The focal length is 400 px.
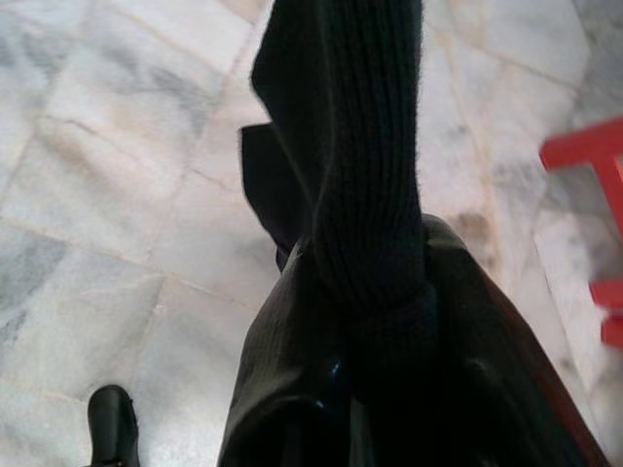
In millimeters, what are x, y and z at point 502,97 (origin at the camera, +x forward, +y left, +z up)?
(802, -392, 268)

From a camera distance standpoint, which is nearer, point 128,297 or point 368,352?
point 368,352

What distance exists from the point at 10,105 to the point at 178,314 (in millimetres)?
472

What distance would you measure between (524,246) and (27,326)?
913 millimetres

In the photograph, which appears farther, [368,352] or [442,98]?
[442,98]

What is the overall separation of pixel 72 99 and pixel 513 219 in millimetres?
856

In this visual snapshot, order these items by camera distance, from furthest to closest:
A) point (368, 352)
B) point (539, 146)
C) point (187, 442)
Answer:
point (539, 146), point (187, 442), point (368, 352)

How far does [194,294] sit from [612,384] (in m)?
0.830

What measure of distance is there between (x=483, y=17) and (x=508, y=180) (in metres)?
0.345

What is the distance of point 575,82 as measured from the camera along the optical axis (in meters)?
0.825

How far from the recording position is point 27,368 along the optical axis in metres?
0.650

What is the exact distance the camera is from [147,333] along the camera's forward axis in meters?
0.666

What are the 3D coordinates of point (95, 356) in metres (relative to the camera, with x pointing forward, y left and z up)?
(0.658, 0.362, -0.215)

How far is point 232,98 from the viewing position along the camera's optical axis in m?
0.720

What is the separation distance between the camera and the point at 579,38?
0.833 meters

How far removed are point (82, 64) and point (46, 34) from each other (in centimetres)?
8.2

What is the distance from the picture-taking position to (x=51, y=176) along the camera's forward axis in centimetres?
68.3

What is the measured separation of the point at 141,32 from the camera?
28.15 inches

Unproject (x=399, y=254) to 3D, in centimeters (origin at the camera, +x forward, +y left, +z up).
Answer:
(5.8, -1.3, -0.4)

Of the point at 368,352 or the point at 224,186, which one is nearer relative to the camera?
the point at 368,352

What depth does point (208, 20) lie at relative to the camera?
0.726 meters

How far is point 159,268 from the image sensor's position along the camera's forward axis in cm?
68.2

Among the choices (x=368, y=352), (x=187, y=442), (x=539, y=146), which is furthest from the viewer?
(x=539, y=146)
